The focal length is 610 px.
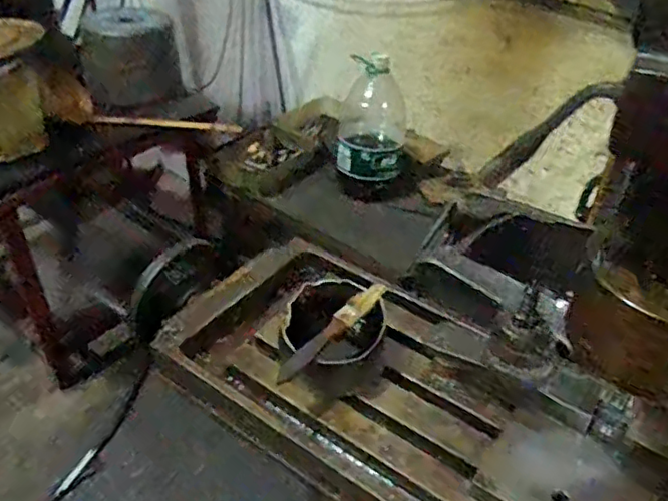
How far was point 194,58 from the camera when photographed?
213.1 centimetres

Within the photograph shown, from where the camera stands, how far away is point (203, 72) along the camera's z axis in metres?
2.18

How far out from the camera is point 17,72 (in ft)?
4.03

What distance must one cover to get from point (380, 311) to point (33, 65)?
1017 millimetres

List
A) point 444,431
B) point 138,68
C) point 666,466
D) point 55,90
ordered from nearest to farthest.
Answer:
point 666,466 → point 444,431 → point 55,90 → point 138,68

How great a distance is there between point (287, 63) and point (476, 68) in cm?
75.5

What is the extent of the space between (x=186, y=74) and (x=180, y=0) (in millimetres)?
244

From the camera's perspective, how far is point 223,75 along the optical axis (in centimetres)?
222.1

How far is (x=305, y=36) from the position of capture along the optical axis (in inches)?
89.57

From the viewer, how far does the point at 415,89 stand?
188.1 cm

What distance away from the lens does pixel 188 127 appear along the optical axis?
1.68 m

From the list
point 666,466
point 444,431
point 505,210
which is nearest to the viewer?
point 666,466

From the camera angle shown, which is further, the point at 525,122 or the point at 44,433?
the point at 525,122

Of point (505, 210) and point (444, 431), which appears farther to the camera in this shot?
point (505, 210)

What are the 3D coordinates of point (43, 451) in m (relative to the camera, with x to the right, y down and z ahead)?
(-0.686, 0.475, 1.450)

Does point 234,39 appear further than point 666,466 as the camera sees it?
Yes

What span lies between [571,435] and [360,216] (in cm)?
118.5

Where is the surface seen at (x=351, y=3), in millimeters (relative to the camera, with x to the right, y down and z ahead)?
(67, -938, 2327)

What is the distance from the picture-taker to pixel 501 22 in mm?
1752

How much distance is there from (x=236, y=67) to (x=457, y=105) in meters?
0.84

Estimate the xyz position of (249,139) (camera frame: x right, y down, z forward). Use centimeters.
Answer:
(-24.4, -31.9, 176.4)

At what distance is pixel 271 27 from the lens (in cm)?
217.5

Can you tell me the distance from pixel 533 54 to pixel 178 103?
0.99 metres
